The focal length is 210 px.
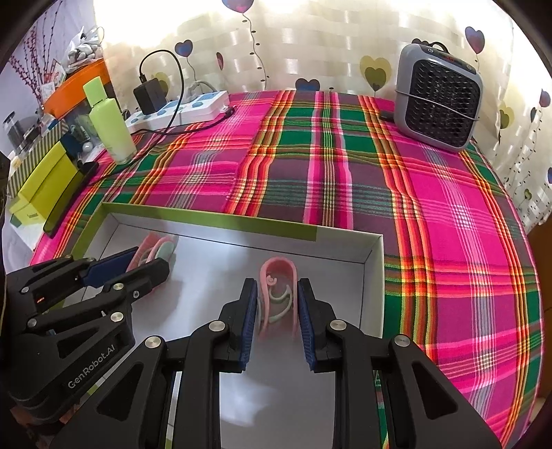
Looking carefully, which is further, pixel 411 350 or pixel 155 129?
pixel 155 129

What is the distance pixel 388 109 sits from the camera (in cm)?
26.9

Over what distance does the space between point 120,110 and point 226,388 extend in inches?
24.18

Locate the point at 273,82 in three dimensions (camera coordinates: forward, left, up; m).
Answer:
(0.345, 0.001, 0.295)

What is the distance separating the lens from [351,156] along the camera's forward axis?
0.200 m

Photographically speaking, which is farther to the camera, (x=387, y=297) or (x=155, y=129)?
(x=155, y=129)

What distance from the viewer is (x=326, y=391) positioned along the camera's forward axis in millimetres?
93

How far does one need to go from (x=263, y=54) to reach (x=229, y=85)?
100mm

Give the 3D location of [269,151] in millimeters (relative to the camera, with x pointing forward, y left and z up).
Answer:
(216, 5, 86)

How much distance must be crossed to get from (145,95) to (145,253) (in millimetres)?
326

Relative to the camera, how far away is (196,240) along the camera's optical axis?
0.520 ft

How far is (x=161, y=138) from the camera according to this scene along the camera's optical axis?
283mm

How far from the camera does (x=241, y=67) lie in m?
0.327

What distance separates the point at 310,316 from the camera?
0.273 ft

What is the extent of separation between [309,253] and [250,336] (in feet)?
0.234

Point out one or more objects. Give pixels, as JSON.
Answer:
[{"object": "yellow-green box", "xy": [45, 182]}]

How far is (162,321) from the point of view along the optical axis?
0.126m

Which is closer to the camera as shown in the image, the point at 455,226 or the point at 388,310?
the point at 388,310
